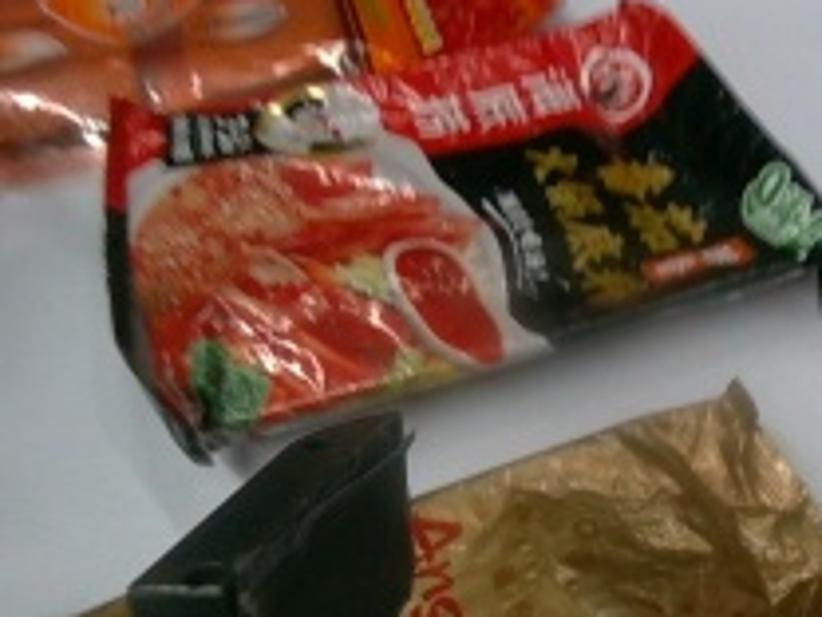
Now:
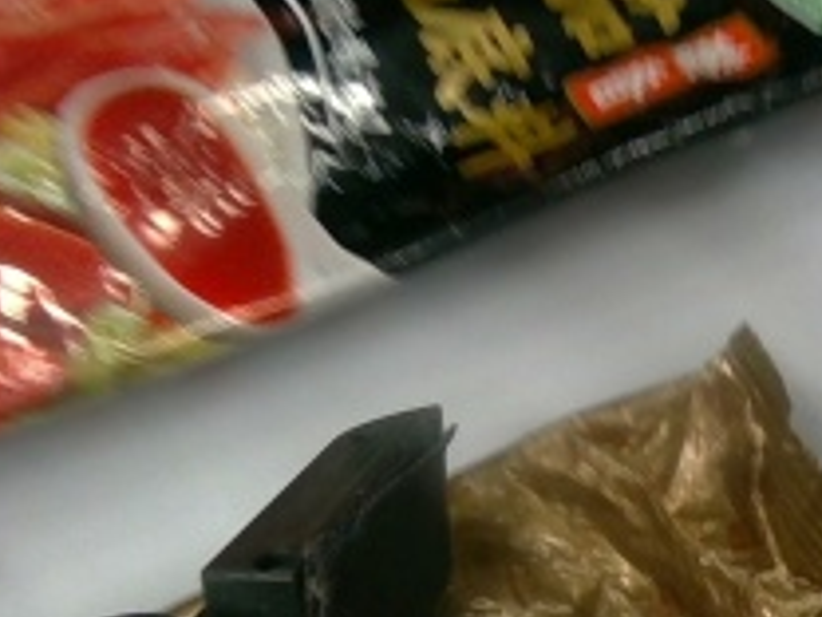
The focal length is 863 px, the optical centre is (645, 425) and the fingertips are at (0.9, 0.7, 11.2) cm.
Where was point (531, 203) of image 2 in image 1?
[626, 316]
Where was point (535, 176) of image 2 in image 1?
[627, 304]
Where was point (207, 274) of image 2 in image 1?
[457, 337]
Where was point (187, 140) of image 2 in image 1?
[445, 274]
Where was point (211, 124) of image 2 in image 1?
[457, 267]
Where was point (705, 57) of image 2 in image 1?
[717, 255]
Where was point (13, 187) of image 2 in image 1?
[361, 288]
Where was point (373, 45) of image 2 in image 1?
[541, 237]
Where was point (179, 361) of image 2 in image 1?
[438, 380]
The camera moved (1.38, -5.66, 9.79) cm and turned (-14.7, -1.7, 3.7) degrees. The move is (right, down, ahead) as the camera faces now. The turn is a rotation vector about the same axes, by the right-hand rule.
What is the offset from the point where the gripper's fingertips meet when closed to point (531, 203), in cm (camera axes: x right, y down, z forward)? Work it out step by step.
Same point in image 1: (626, 316)
Lens distortion: small
With the camera's turn undone = (626, 316) rotated by (14.7, 1.7, -3.7) degrees = (636, 79)
Disparity in y = 79 − 203 = -124 px
Pixels from centre = 79 − 425 = -346 px
Depth = (focal length × move down − pixels from centre × move ahead) / disparity = (863 × (-5.66) − (-346) × 9.79) / (-124) = (-4884.58 − (-3387.34)) / (-124) = -1497.24 / (-124) = 12.1 cm
Right of the camera = (x − centre x) × depth / focal length = (531 − 645) × 12.1 / 863 = -1.6 cm
Down from the camera = (y − centre y) × depth / focal length = (203 − 425) × 12.1 / 863 = -3.1 cm
Offset = (right, down, depth) − fingertips = (-1.6, -3.1, 12.1) − (0.9, 0.7, 11.2) = (-2.5, -3.8, 0.9) cm
If I closed now, would that point be between the fingertips? no
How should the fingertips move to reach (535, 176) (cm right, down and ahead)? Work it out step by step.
Same point in image 1: (627, 304)
Lens distortion: small
With the camera's turn undone = (627, 304) rotated by (14.7, 1.7, -3.7) degrees = (636, 65)
Disparity in y = 65 − 176 = -111 px
Pixels from centre = 65 − 425 = -360 px
Depth = (focal length × move down − pixels from centre × move ahead) / disparity = (863 × (-5.66) − (-360) × 9.79) / (-111) = (-4884.58 − (-3524.4)) / (-111) = -1360.18 / (-111) = 12.3 cm
Right of the camera = (x − centre x) × depth / focal length = (535 − 645) × 12.3 / 863 = -1.6 cm
Down from the camera = (y − centre y) × depth / focal length = (176 − 425) × 12.3 / 863 = -3.5 cm
Offset = (right, down, depth) − fingertips = (-1.6, -3.5, 12.3) − (0.9, 0.7, 11.2) = (-2.5, -4.2, 1.1) cm
If I closed now, would that point be between the fingertips? no
